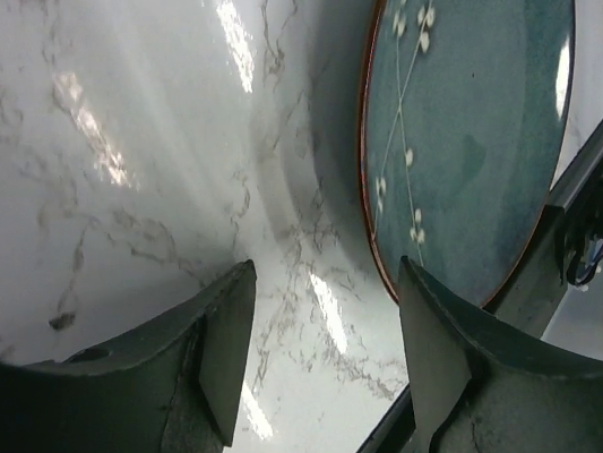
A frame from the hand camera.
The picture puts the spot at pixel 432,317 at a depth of 3.7 in.
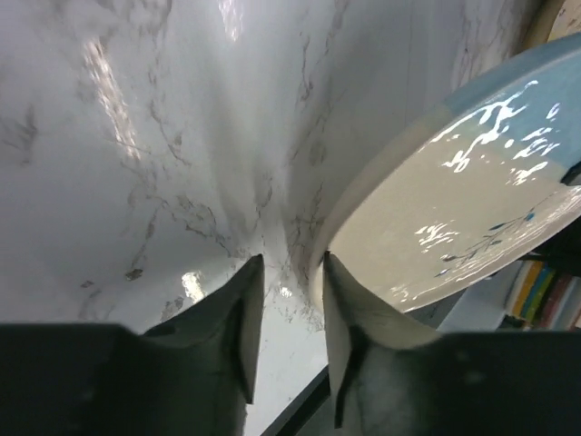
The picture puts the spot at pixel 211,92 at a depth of 4.7 in.
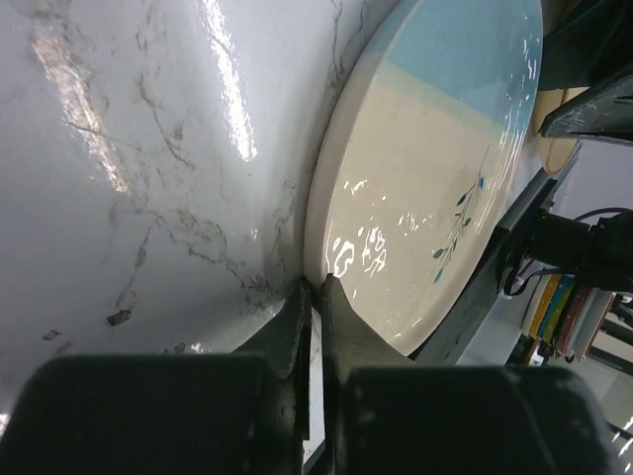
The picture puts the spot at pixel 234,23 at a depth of 3.7 in.
